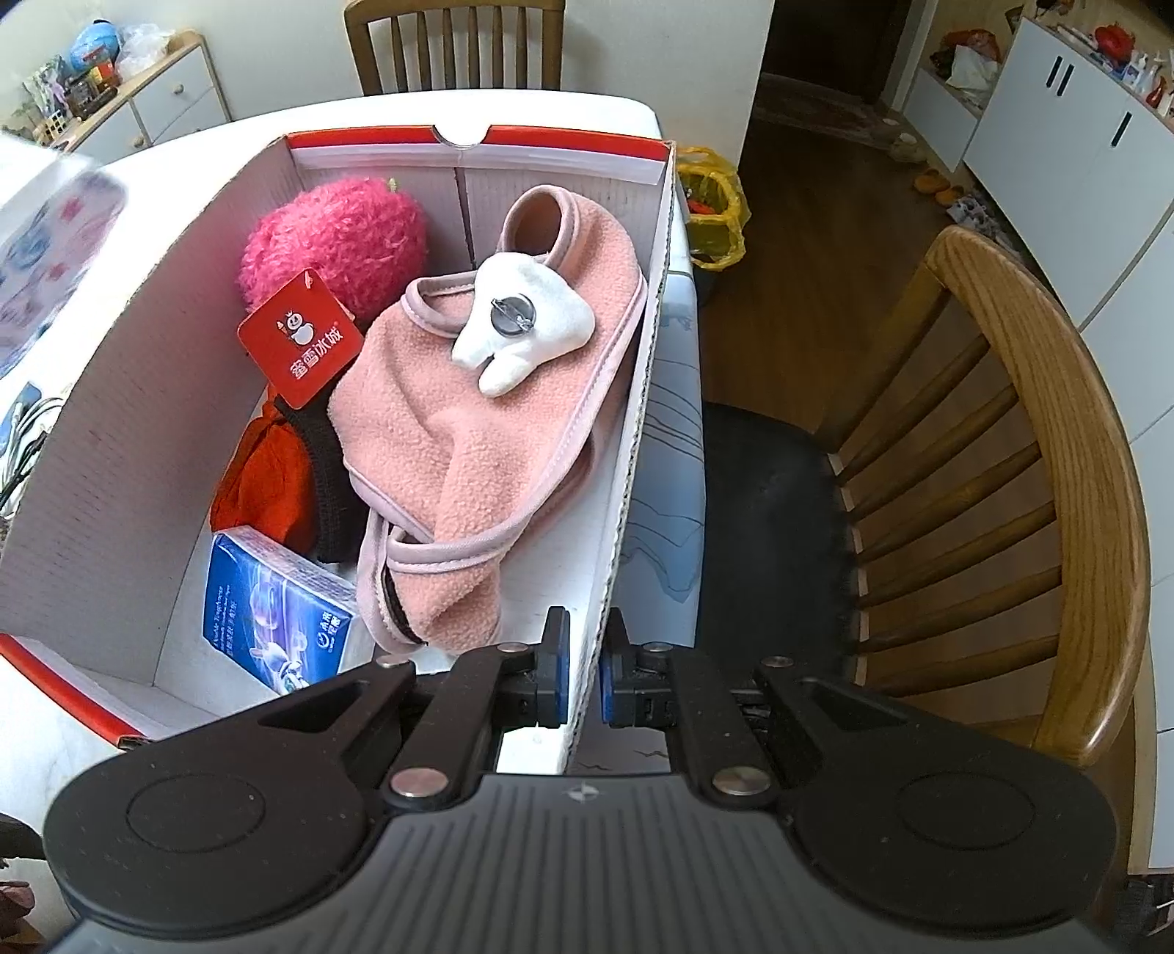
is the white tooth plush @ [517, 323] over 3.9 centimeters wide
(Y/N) Y
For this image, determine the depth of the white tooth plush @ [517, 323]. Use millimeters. roughly 205 millimeters
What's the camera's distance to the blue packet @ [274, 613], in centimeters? roughly 17 centimeters
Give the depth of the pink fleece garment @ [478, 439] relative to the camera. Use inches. roughly 8 inches
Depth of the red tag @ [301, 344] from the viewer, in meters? roughly 0.19 meters
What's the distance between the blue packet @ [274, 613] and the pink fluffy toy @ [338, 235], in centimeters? roughly 16 centimeters
